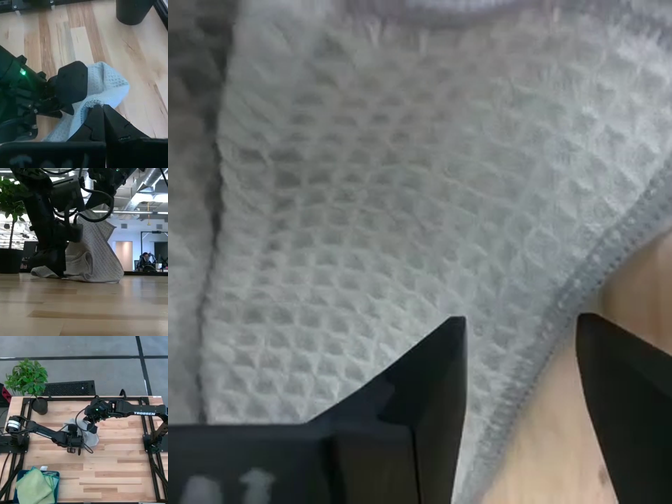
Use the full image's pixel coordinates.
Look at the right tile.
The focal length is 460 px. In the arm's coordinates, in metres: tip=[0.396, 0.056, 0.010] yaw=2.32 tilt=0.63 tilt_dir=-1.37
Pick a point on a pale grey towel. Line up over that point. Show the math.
Pale grey towel: at (418, 210)
Spot straight below the gripper: (529, 332)
Offset right in the picture ≈ -0.030 m
Offset up in the picture ≈ 0.031 m
Picture right, in the arm's axes = (cos(yaw), sin(yaw)) = (cos(2.32), sin(2.32)) = (-0.681, 0.732)
Picture up, in the arm's axes = (-sin(yaw), cos(yaw)) = (-0.732, -0.681)
Move = offset right * picture right + offset up * picture up = -0.030 * (-0.681, 0.732) + 0.031 * (-0.732, -0.681) = (-0.002, -0.043) m
Target = tip + move = (0.396, 0.056) + (-0.002, -0.043) = (0.394, 0.013) m
Distance to move = sqrt((-0.002)^2 + (-0.043)^2) = 0.043 m
Lined up before the move (within 0.02 m)? 0.043 >= 0.02, so no
